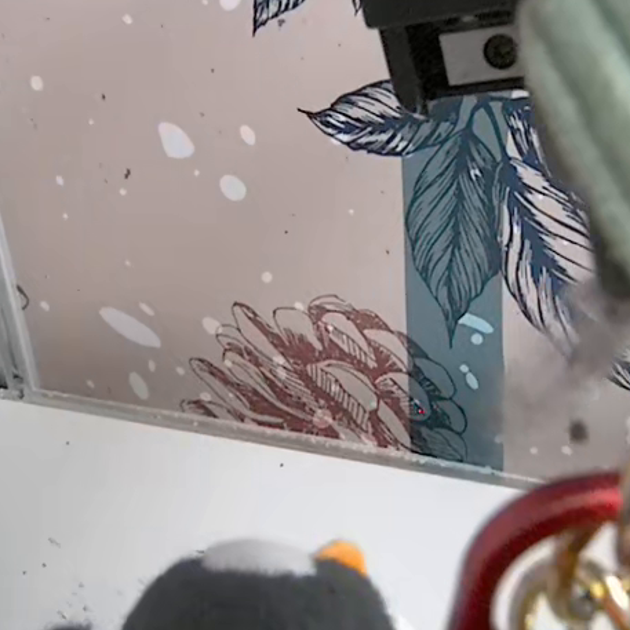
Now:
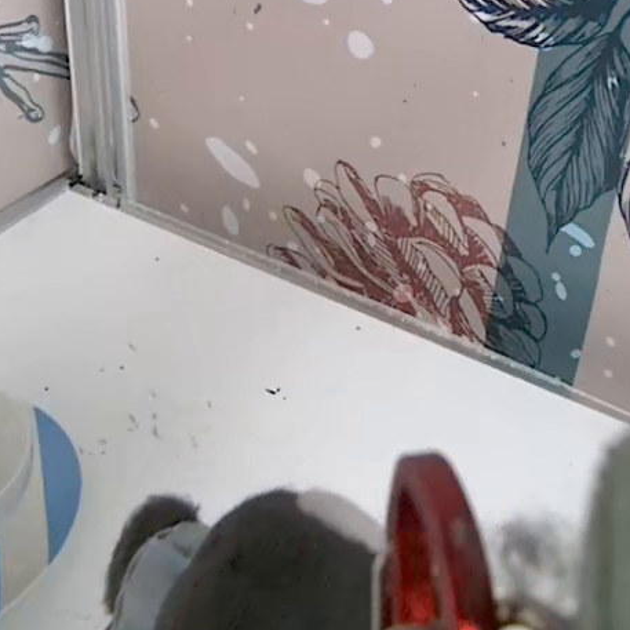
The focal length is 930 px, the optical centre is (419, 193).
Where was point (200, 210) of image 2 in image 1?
[107, 382]
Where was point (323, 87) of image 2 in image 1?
[205, 236]
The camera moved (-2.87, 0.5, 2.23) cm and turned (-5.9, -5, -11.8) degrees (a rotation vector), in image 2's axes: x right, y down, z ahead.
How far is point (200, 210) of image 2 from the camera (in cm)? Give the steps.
In image 1: (107, 382)
Lens distortion: small, but non-square pixels can throw off triangulation
Depth by eye ≈ 95.1 cm
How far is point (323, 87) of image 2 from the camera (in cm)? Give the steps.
In image 1: (205, 236)
Lens distortion: small, but non-square pixels can throw off triangulation
Depth by eye ≈ 81.8 cm
